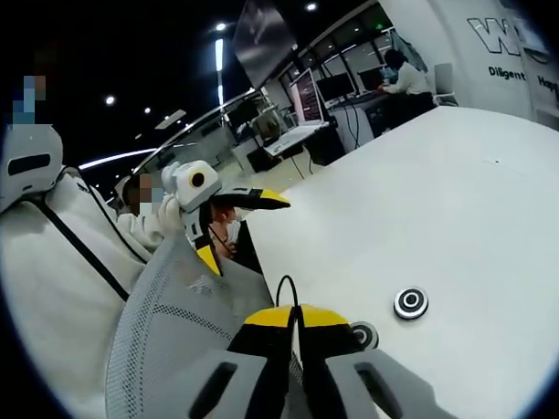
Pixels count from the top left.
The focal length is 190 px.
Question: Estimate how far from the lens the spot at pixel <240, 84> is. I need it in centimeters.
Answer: The spot at pixel <240, 84> sits about 426.6 centimeters away.

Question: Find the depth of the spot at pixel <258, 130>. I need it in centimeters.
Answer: Roughly 367.5 centimeters.

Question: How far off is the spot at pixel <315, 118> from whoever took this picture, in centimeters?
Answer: 74.2 centimeters.

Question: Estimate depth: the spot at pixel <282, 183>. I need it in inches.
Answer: The camera is 109.1 inches from the spot at pixel <282, 183>.

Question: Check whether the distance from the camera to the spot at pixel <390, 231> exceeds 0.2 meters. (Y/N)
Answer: Y

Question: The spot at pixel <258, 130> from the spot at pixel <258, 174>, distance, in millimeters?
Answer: Around 905 millimeters.

